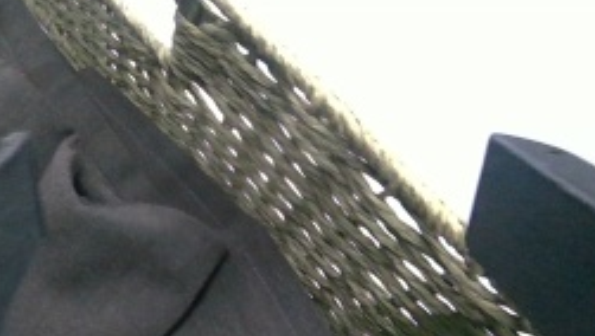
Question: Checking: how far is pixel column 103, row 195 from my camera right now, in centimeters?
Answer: 18.5 centimeters

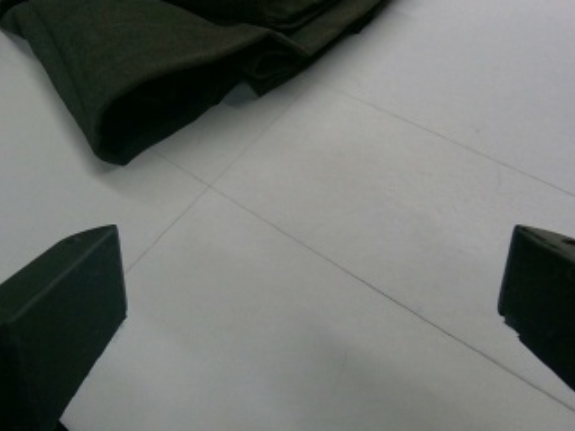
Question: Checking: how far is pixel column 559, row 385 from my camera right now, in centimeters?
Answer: 14.4 centimeters

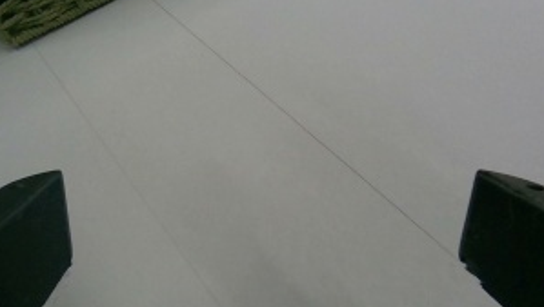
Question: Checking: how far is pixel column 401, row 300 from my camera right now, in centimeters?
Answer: 16.9 centimeters

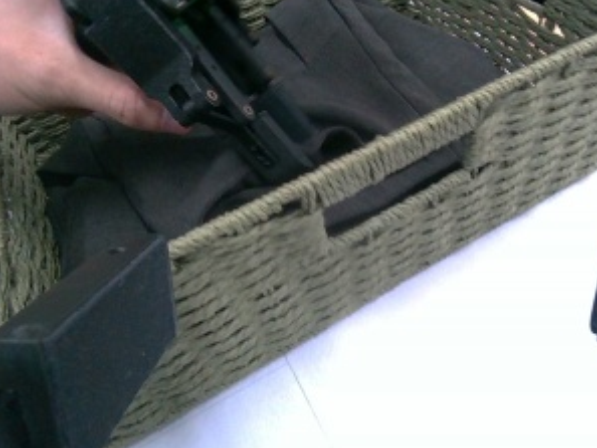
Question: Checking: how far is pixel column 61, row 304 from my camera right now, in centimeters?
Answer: 6.7 centimeters

